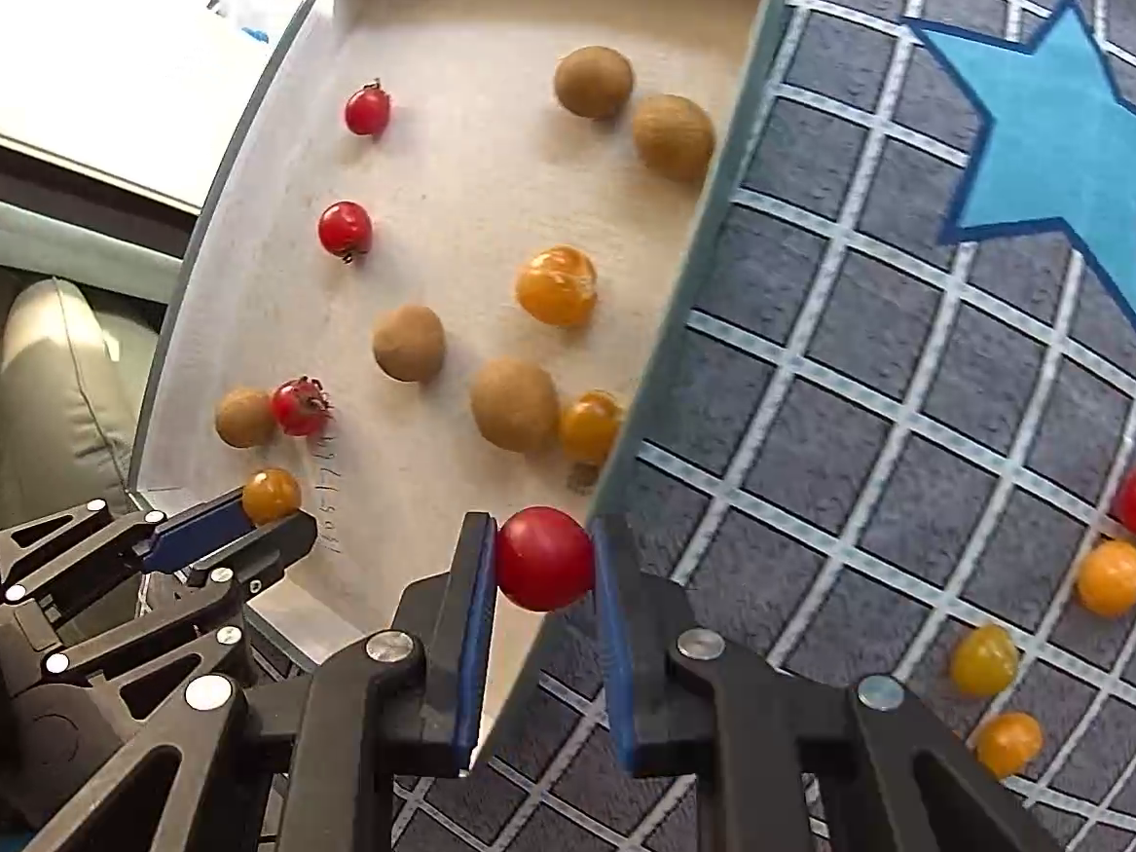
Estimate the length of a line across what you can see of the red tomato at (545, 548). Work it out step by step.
Physical size: about 2.1 cm
Endpoints: (545, 506), (545, 611)
Size in the image = 611 - 506 = 105 px
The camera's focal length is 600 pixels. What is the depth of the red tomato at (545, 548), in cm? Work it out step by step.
Distance from the camera = focal length * physical size / size in the image = 600 * 2.1 / 105 = 12.0 cm
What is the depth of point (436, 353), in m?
0.199
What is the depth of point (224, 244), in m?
0.249
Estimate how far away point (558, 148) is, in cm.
20.3
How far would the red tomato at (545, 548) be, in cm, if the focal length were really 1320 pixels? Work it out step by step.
Distance from the camera = focal length * physical size / size in the image = 1320 * 2.1 / 105 = 26.4 cm
